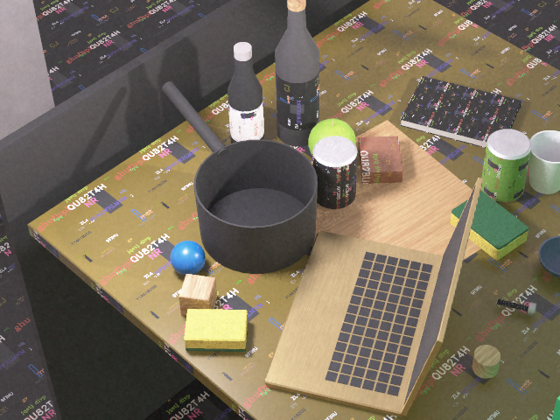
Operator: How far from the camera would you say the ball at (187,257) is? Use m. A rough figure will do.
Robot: 1.9
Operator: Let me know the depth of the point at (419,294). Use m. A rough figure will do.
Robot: 1.9
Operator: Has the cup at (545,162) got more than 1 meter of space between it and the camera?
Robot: Yes.
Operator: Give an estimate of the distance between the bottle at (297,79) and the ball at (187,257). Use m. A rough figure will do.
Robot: 0.4
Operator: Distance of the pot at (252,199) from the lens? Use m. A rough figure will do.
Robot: 2.1
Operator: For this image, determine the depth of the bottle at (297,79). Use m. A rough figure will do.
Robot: 2.1
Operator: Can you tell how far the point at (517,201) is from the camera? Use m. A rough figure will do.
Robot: 2.1
